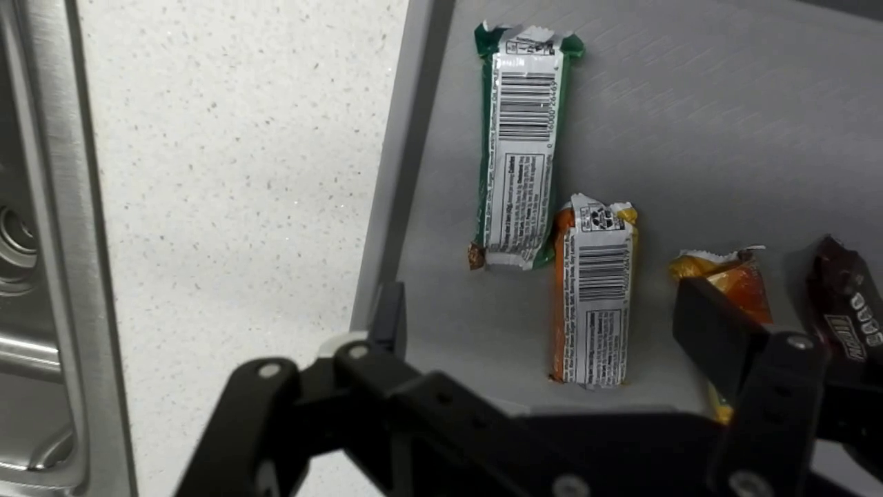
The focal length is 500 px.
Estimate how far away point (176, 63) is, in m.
0.276
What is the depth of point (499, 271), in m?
0.302
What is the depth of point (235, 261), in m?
0.320
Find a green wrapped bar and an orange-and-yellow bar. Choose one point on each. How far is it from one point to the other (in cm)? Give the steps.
Green wrapped bar: at (521, 159), depth ≈ 26.3 cm
Orange-and-yellow bar: at (598, 296), depth ≈ 27.2 cm
Offset across the image ≈ 8.4 cm
Depth offset = 27.2 - 26.3 = 0.9 cm
Straight-line distance = √(offset across the image² + depth offset²) = √(8.4² + 0.9²) = 8.4 cm
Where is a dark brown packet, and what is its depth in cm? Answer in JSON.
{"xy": [846, 296], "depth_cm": 25.7}
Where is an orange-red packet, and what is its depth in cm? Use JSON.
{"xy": [749, 290], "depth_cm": 26.4}
